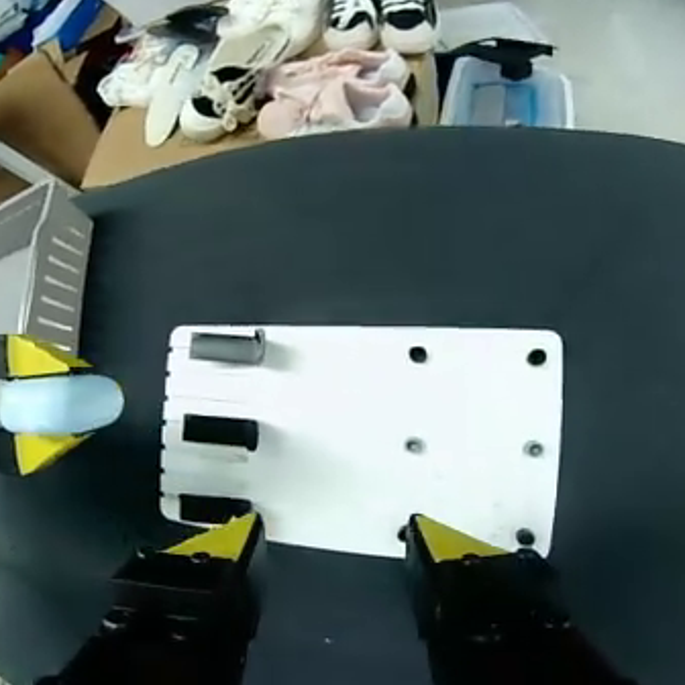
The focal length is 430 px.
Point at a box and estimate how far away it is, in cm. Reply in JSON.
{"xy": [13, 261], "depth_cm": 43.9}
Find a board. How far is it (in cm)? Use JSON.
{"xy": [367, 435], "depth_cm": 28.8}
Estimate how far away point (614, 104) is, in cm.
100.0
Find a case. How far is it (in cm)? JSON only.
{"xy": [60, 406], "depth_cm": 14.1}
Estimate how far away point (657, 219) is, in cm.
26.1
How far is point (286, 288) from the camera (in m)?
0.328
